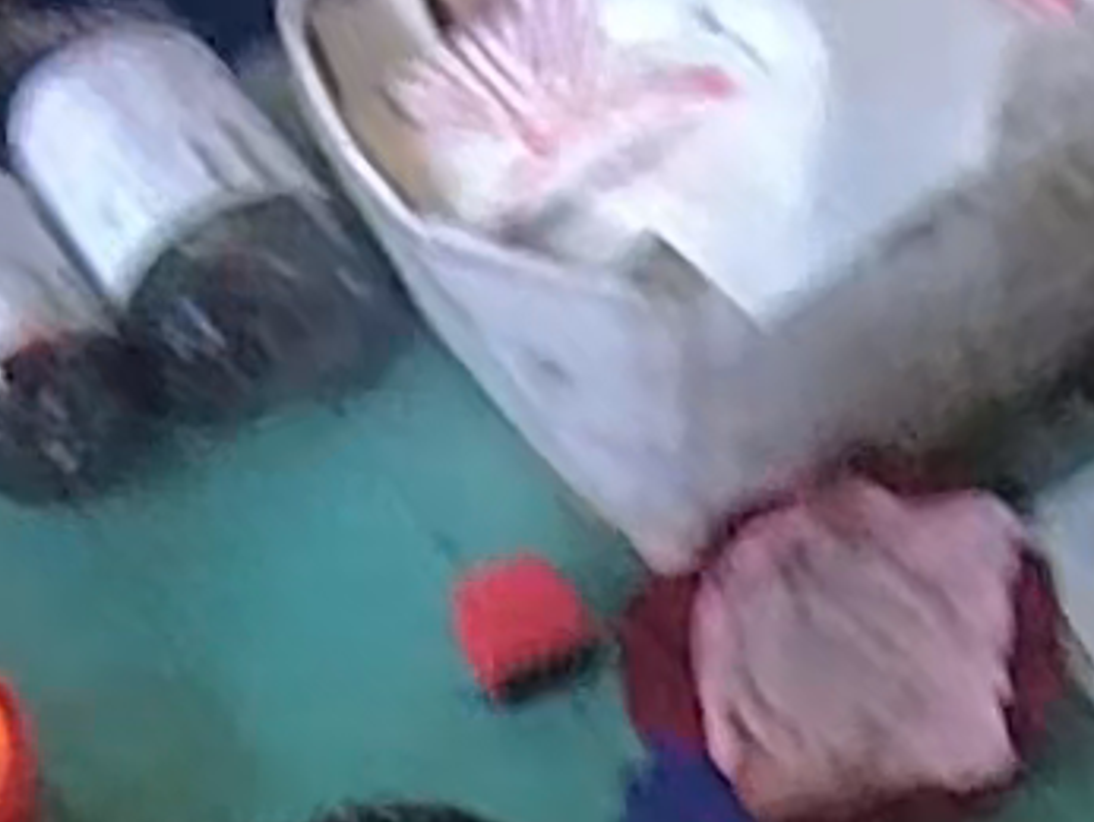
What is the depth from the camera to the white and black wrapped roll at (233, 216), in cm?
81.8
